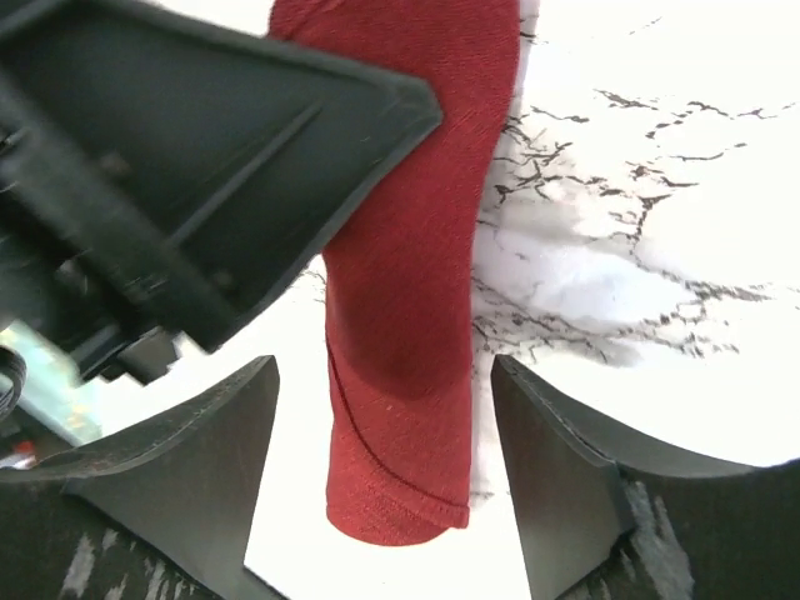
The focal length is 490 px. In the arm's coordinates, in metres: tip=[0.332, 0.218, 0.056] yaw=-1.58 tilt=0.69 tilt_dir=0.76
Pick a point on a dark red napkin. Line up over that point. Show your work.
Dark red napkin: pixel (398, 330)
Where the gripper would land: (383, 367)
Error right in the picture: about 0.006 m
Error up in the picture: about 0.013 m
Picture right, in the arm's axes = (cos(yaw), sin(yaw)) = (cos(-1.58), sin(-1.58)) = (-0.009, -1.000)
Picture up, in the arm's axes = (-sin(yaw), cos(yaw)) = (1.000, -0.009)
Move = error right * picture right + error up * picture up = 0.006 * (-0.009, -1.000) + 0.013 * (1.000, -0.009) = (0.013, -0.006) m
New position = tip + move = (0.332, 0.218) + (0.013, -0.006) = (0.345, 0.212) m
Length of the move = sqrt(0.013^2 + (-0.006)^2) = 0.014 m
Lined up before moving (within 0.02 m)? 0.014 < 0.02, so yes
